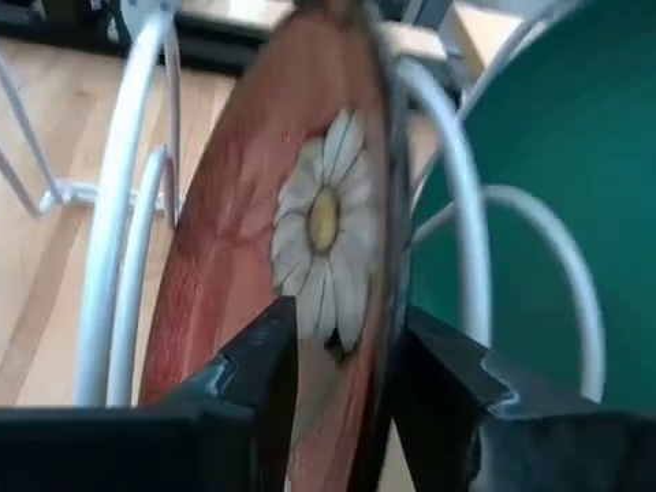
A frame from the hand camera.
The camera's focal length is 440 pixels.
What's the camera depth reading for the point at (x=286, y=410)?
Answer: Estimated at 8 centimeters.
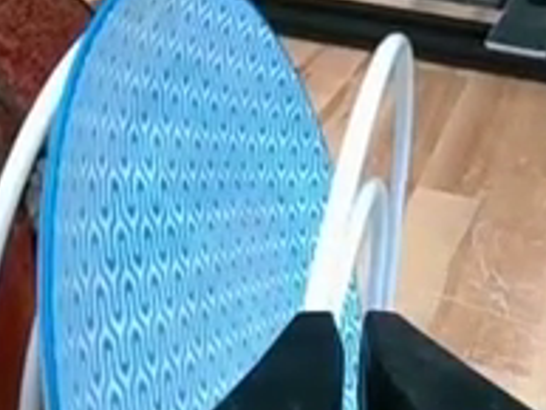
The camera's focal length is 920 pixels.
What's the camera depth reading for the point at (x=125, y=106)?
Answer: Estimated at 20 centimeters.
